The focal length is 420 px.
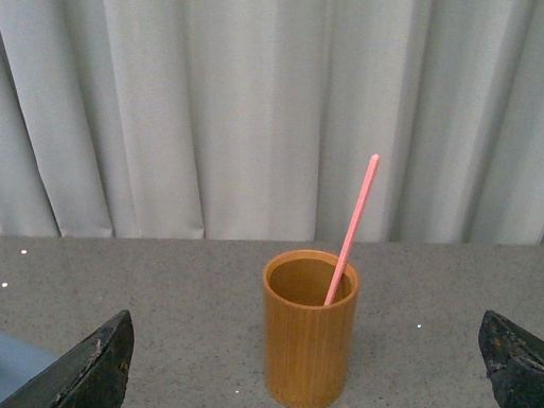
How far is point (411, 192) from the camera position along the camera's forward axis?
67.0 centimetres

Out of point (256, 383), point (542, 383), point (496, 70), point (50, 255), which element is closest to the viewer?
point (542, 383)

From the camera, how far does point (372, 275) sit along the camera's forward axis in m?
0.575

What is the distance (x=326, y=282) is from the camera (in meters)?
0.399

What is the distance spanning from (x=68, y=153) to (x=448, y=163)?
53.3cm

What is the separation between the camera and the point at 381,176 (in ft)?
1.989

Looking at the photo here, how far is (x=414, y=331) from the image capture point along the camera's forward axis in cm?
48.0

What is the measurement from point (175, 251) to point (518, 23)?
536 millimetres

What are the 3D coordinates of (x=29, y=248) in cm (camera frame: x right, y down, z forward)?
(-36.6, 6.7, 62.2)

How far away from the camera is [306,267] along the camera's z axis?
15.64 inches

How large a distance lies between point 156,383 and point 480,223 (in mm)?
559

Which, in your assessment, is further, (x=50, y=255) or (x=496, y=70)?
(x=50, y=255)

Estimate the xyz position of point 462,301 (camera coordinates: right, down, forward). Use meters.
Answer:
(0.240, 0.123, 0.527)

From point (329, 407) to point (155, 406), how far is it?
16.5 cm

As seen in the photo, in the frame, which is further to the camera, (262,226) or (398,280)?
(262,226)

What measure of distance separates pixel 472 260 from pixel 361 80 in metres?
0.302

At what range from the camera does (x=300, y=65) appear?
52.7cm

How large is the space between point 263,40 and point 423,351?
1.311 ft

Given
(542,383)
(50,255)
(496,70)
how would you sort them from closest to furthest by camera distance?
1. (542,383)
2. (496,70)
3. (50,255)

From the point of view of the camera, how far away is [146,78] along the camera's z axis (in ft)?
1.714

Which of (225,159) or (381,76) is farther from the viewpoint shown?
(225,159)

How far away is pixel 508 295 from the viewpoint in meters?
0.539

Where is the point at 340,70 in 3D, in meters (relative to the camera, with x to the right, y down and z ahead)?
(0.092, -0.178, 0.576)
